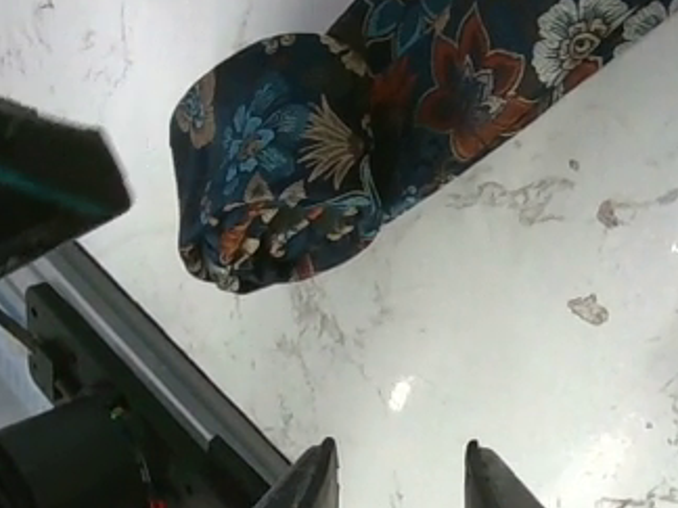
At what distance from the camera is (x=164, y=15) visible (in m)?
0.302

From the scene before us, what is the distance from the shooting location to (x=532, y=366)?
0.713ft

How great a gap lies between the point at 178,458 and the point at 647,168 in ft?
0.852

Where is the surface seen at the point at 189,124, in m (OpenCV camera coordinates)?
(-0.040, -0.035, 0.232)

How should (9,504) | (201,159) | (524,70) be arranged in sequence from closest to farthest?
(524,70), (201,159), (9,504)

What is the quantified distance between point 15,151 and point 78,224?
0.014m

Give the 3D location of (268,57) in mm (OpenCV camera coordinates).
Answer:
(-16, -45, 199)

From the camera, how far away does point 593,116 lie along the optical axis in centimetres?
18.7

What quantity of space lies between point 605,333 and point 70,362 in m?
0.309

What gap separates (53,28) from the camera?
1.200 feet

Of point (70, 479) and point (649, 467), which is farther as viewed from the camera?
point (70, 479)

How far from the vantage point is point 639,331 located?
0.190 metres

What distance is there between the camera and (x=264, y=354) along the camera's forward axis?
313 millimetres

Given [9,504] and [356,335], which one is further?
[9,504]

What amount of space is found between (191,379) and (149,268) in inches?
2.04

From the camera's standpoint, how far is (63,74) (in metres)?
0.370

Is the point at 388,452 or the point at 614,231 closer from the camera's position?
the point at 614,231

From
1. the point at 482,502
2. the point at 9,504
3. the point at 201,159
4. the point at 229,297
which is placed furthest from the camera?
the point at 9,504

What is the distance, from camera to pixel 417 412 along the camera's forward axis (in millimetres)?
258

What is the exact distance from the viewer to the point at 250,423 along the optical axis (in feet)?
1.110

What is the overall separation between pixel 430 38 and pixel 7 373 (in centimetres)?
42.1

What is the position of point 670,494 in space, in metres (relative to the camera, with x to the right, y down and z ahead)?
(0.083, 0.060, 0.194)

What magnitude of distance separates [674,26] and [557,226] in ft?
0.176
